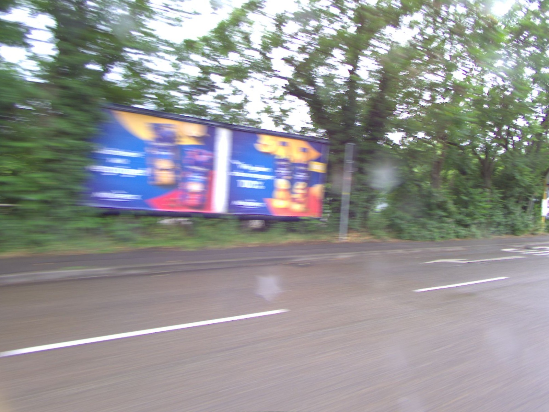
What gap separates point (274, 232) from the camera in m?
10.8

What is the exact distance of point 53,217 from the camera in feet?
26.0

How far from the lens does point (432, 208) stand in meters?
14.0

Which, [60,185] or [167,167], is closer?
[60,185]

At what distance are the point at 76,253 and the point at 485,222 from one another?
1691 centimetres

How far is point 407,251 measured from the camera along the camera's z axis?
35.9 feet

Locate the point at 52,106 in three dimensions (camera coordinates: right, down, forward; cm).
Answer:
(-544, -233, 832)

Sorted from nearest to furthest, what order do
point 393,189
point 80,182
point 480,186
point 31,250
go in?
point 31,250, point 80,182, point 393,189, point 480,186

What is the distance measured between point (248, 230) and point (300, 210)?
1911mm

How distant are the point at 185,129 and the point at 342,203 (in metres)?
5.58

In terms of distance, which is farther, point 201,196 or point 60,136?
point 201,196

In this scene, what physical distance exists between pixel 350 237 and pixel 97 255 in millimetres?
7852

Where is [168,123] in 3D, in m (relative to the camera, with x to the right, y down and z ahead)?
(-3.01, -2.26, 9.67)

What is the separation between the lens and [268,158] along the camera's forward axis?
11.2m

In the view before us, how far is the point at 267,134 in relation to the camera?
11.1m

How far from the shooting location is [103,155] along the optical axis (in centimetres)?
897

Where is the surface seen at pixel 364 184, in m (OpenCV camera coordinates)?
(3.31, -0.76, 12.39)

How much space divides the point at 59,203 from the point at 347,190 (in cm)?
863

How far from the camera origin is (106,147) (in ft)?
29.6

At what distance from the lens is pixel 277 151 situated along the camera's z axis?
1130 centimetres

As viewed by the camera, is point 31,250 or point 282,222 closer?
point 31,250

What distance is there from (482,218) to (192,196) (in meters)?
13.5

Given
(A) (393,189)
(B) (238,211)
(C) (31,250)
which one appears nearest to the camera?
(C) (31,250)
